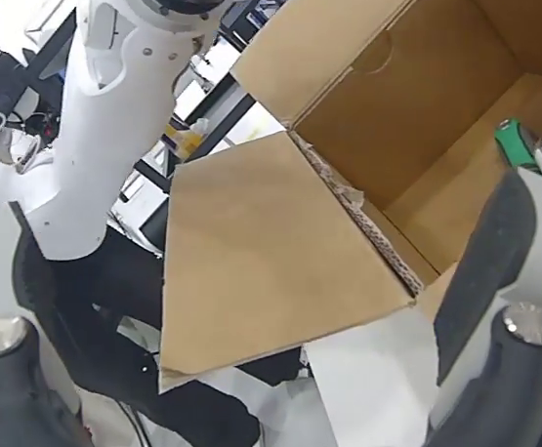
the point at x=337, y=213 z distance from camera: 30.5 cm
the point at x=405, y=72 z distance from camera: 48.9 cm
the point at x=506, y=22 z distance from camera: 45.1 cm
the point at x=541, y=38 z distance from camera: 43.0 cm
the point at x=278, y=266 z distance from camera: 28.2 cm
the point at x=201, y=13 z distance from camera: 27.7 cm
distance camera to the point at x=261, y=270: 28.4 cm
